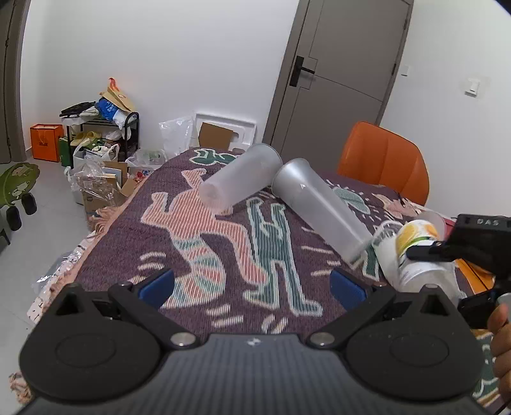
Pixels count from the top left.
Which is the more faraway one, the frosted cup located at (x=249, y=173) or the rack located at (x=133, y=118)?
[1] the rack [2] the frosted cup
1
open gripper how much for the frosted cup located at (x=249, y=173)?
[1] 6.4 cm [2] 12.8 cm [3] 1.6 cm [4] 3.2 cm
1
